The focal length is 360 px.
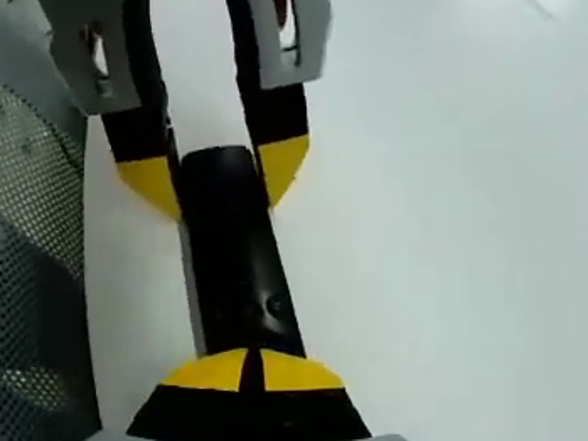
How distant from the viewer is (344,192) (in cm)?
18.7

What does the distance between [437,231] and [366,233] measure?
0.041 meters

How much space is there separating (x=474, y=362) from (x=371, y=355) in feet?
0.181

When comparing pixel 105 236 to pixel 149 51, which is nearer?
pixel 149 51

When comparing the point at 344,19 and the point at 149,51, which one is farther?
the point at 344,19

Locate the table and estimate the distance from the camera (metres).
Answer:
[516, 219], 0.189 metres

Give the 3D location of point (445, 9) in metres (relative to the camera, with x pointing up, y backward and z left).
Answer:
(0.214, -0.304, -0.169)

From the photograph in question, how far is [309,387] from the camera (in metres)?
0.082

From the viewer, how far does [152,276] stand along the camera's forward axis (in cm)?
15.5

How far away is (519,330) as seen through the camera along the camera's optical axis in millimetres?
158

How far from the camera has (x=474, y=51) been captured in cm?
27.0

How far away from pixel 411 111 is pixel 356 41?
3.24 inches

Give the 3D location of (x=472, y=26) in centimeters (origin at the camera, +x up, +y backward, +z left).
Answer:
(19.0, -29.4, -19.2)

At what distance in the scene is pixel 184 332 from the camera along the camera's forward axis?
146mm

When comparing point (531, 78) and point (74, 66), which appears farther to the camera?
point (531, 78)

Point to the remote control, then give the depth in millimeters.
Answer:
(238, 258), 147 millimeters

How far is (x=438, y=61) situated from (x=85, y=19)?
0.261m

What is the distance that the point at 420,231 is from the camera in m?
0.180

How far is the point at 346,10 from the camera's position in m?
0.277
